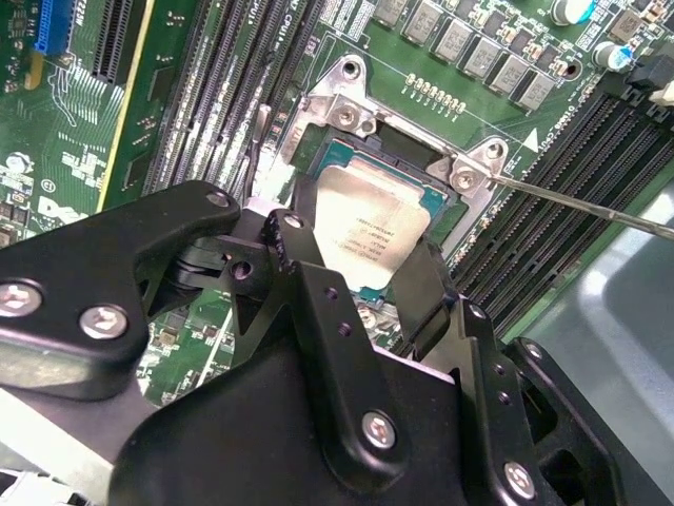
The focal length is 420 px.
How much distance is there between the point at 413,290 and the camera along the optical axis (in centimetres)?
14.1

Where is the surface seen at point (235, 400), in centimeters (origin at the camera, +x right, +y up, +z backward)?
(-1.5, -2.3, -6.3)

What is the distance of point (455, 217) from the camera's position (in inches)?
6.19

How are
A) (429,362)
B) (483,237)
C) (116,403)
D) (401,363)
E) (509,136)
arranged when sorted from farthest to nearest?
(483,237) > (509,136) > (429,362) > (401,363) > (116,403)

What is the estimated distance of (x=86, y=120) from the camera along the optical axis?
14.4 cm

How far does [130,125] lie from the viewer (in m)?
0.115

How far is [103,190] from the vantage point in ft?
0.394

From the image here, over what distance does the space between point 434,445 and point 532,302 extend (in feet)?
0.400

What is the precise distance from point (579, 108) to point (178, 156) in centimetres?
13.7

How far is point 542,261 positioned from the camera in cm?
16.4

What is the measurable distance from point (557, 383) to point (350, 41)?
11.4 cm

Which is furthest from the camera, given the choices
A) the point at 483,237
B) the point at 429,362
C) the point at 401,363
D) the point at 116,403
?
the point at 483,237

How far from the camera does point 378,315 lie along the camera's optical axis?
0.179 metres

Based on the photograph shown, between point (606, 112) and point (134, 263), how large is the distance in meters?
0.145

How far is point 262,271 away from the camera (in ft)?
0.348

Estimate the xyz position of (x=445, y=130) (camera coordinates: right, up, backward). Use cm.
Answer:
(3.8, 4.1, -14.2)

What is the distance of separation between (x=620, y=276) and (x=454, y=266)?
62mm

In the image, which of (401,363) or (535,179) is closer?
(401,363)

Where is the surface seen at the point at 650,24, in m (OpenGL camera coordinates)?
(0.095, 0.068, -0.125)

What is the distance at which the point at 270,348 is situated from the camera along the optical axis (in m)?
0.078

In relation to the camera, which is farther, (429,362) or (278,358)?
(429,362)

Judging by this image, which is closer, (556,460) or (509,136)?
(556,460)

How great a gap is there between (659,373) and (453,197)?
0.085m
